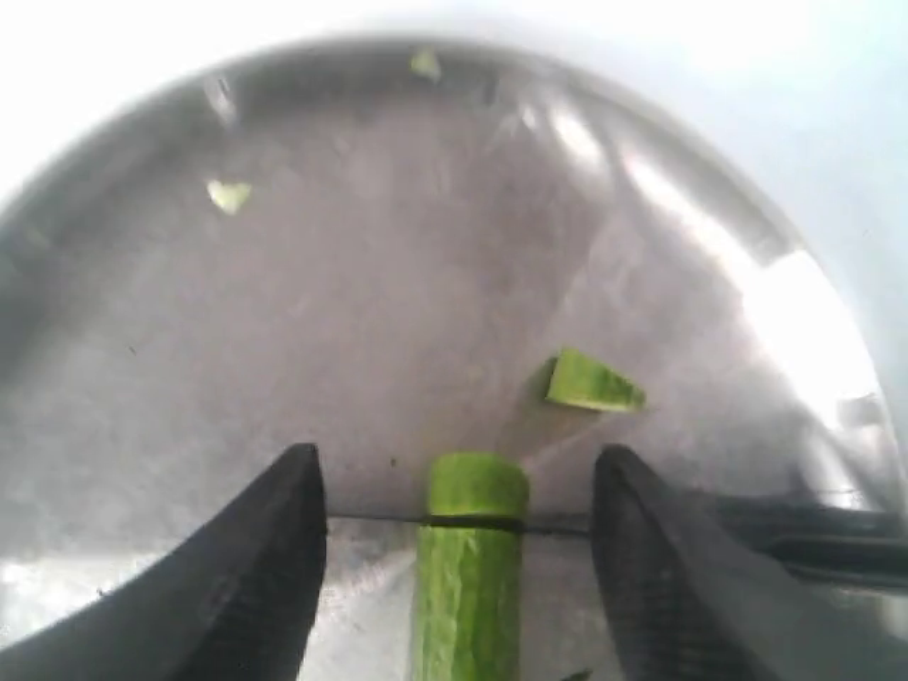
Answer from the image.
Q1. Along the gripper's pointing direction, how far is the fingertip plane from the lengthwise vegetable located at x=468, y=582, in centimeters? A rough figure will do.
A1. About 3 centimeters.

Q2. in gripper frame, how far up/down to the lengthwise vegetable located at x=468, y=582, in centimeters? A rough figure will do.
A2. 4 centimeters down.

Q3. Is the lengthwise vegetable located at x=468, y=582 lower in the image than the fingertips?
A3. Yes.

